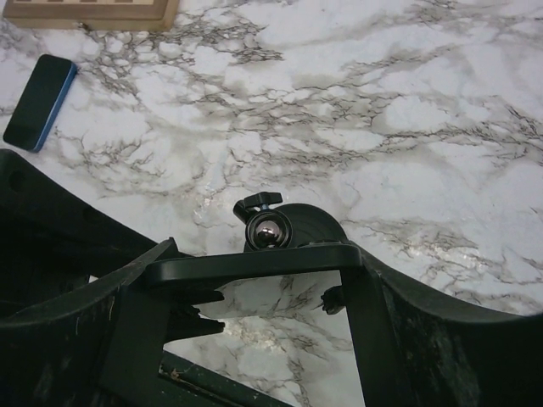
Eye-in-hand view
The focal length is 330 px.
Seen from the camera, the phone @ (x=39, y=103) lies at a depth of 19 in.
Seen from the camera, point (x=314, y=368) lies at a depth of 13 in.
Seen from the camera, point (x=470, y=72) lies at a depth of 14 in.
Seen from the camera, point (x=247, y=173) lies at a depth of 16 in.
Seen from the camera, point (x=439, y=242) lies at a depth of 13 in.
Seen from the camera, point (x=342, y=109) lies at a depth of 15 in.
